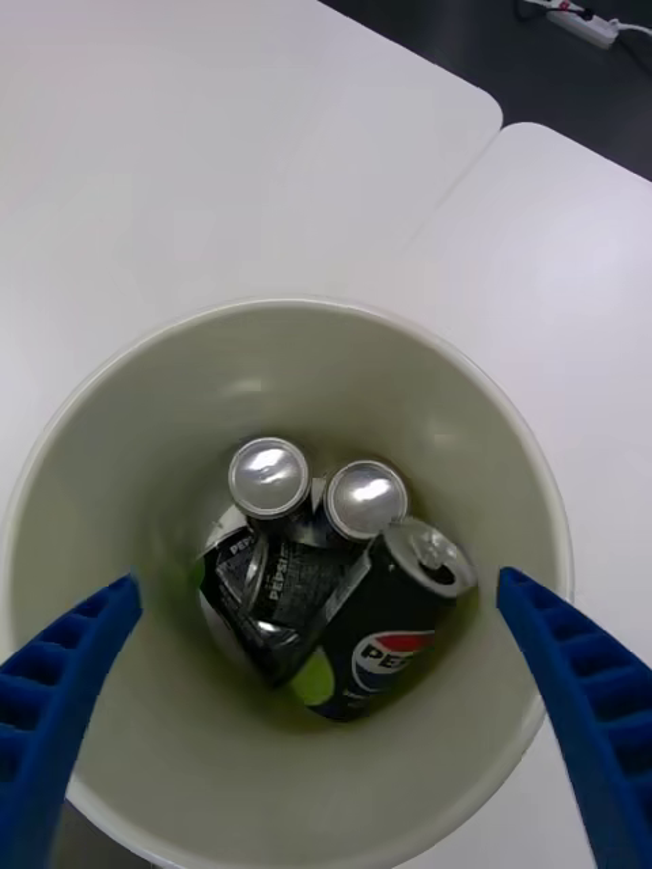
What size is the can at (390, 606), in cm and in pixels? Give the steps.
Real size ≈ 11.4 cm
Edge pixels: (314, 710), (444, 535)
Size in pixels = √((444 - 314)² + (710 - 535)²) = 218 px
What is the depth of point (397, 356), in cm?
23.5
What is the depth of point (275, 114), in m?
0.548
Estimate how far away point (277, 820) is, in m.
0.190
